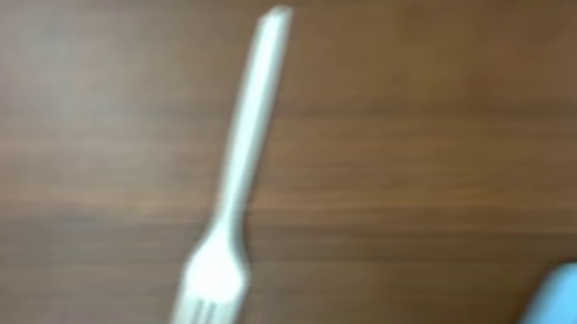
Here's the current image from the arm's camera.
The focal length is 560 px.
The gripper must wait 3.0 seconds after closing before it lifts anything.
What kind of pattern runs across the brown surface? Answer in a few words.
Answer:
Streaky wood grain
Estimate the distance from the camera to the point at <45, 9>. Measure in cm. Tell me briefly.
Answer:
About 27.4 centimetres.
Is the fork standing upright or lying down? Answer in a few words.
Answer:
Lying down flat
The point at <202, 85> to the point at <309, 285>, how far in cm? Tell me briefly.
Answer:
Roughly 10.8 centimetres.
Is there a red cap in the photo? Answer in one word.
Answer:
No
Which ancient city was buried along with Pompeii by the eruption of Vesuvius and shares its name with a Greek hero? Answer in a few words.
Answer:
Herculaneum, named after Hercules
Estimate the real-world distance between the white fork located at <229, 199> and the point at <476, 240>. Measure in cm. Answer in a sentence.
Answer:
It comes to 11.5 centimetres.
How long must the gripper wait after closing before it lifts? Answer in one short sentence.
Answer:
It must wait 3.0 seconds.
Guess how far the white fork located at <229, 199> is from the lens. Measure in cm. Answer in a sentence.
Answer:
That's 26.5 centimetres.
